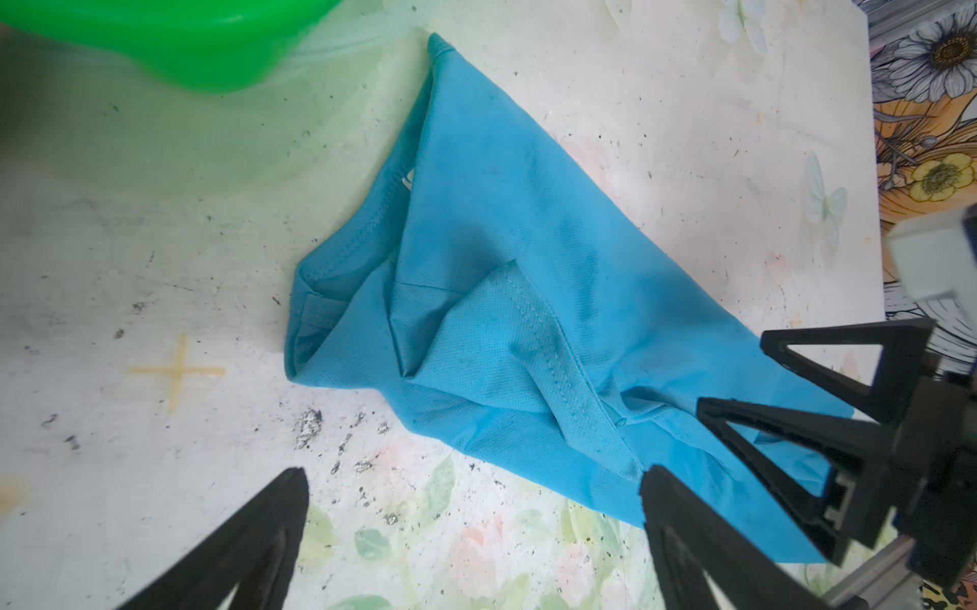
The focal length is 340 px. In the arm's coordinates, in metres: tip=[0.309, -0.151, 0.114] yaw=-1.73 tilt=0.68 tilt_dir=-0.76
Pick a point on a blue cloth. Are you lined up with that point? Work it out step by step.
Blue cloth: pixel (490, 299)
Going straight down, the gripper lands at: (402, 417)
Offset right in the image ~ 0.038 m
Offset up in the image ~ 0.055 m
Image right, in the arm's axes = (cos(yaw), sin(yaw)) = (cos(-1.73), sin(-1.73)) = (-0.159, -0.987)
Image up, in the arm's axes = (-sin(yaw), cos(yaw)) = (0.987, -0.159)
Move = offset right * image right + offset up * image up = 0.038 * (-0.159, -0.987) + 0.055 * (0.987, -0.159) = (0.048, -0.046) m
Goal = tip + move = (0.309, -0.151) + (0.048, -0.046) = (0.357, -0.197) m
Distance to move = sqrt(0.048**2 + (-0.046)**2) = 0.066 m
Lined up (within 0.02 m)? 0.066 >= 0.02, so no
